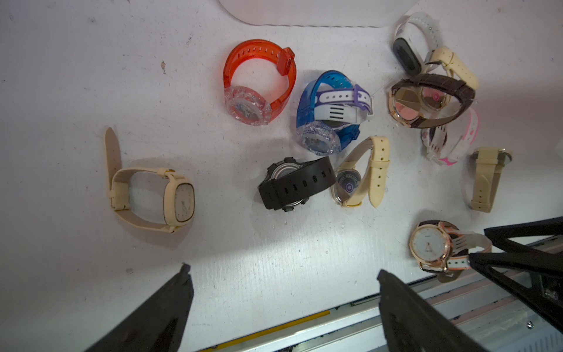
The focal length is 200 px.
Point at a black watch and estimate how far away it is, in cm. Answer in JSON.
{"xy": [296, 182], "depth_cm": 14.0}
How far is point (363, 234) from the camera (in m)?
0.213
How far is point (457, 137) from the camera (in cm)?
20.8
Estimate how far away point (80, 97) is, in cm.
16.0
